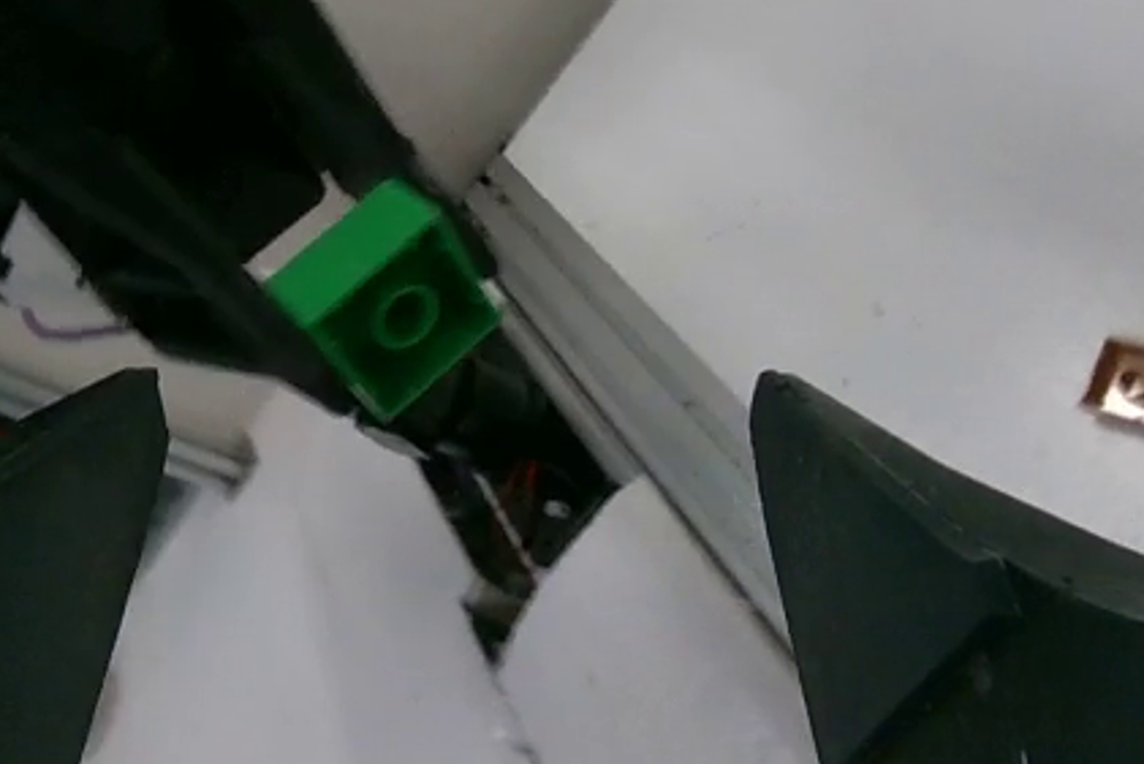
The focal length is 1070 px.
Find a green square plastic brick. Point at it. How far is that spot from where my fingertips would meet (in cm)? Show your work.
Where the fingertips would meet: pixel (454, 393), depth ~ 14.9 cm
Green square plastic brick: pixel (384, 292), depth ~ 19.6 cm
Forward = object depth - fingertip depth = 19.6 - 14.9 = 4.7 cm
Right of the fingertips ~ -1.5 cm
Down from the fingertips ~ -1.2 cm
Straight-line distance = sqrt(forward**2 + right**2 + down**2) = sqrt(4.7**2 + (-1.5)**2 + (-1.2)**2) = 5.1 cm
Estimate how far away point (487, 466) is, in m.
0.676
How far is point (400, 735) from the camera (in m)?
0.651
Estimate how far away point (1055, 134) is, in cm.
49.7
